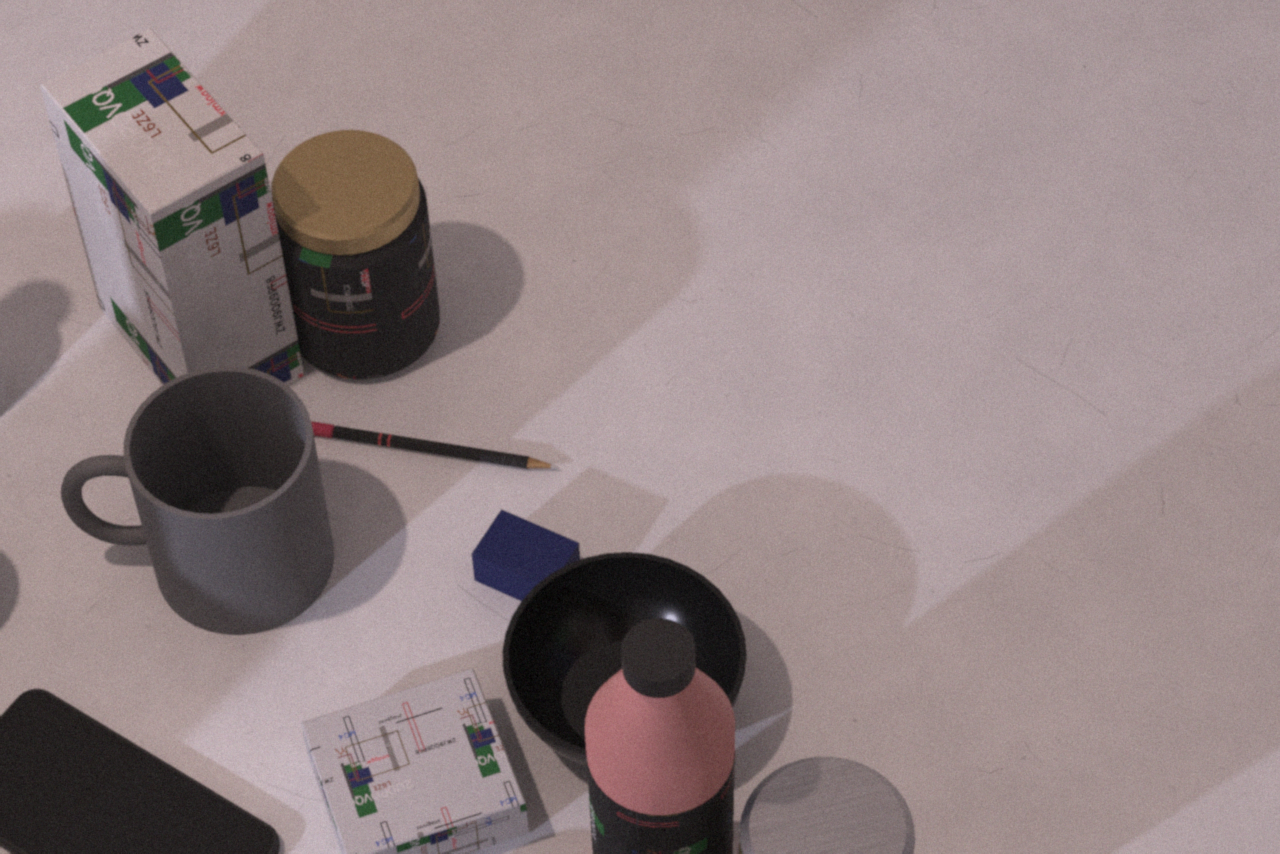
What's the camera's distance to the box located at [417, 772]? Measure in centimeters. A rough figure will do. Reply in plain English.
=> It's about 132 cm away.
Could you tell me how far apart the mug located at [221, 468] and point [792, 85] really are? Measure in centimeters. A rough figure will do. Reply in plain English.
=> About 40 cm.
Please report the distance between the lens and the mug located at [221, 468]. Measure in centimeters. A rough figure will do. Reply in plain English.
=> Estimated at 143 cm.
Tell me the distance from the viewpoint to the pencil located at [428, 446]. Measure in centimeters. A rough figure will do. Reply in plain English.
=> That's 146 cm.
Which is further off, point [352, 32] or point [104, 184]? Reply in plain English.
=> Point [352, 32] is further away.
